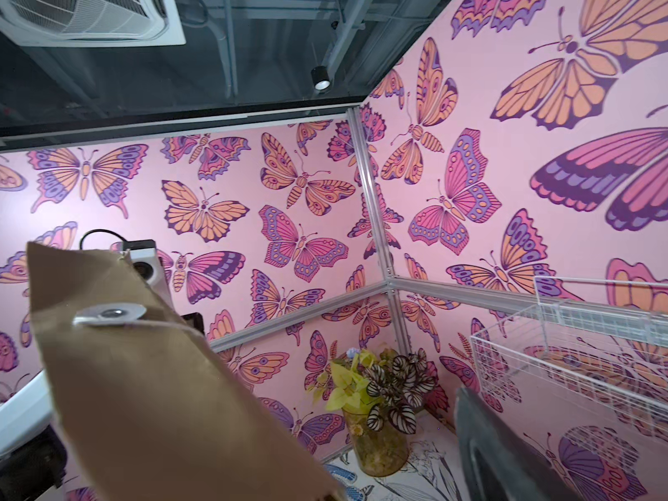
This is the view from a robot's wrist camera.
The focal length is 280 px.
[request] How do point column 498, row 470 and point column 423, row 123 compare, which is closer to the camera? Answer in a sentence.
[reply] Point column 498, row 470 is nearer.
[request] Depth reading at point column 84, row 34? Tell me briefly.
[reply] Approximately 174.6 cm.
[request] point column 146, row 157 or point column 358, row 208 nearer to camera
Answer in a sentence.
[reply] Point column 146, row 157 is nearer the lens.
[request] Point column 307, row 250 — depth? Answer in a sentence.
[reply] I'd say 87.8 cm.
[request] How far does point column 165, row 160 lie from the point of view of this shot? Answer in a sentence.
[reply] The depth is 77.0 cm.
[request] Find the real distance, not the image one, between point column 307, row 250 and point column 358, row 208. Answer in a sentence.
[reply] I'd say 21.8 cm.
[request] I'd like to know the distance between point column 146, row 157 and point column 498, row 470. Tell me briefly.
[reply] 91.3 cm or so.
